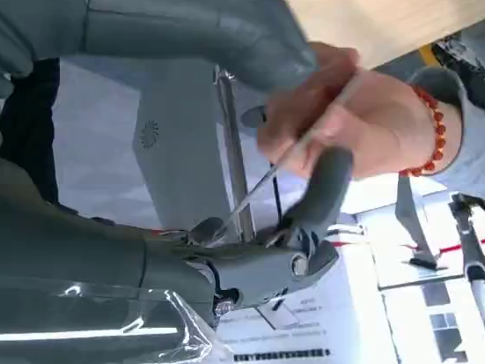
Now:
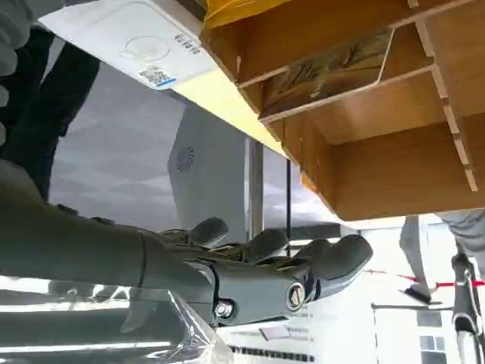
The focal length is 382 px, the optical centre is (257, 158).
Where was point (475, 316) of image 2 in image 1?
out of view
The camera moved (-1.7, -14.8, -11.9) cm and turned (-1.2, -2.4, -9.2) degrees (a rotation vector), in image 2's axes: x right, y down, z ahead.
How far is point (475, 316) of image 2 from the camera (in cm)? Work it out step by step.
In image 1: out of view, so can't triangulate
Depth ≈ 175.4 cm
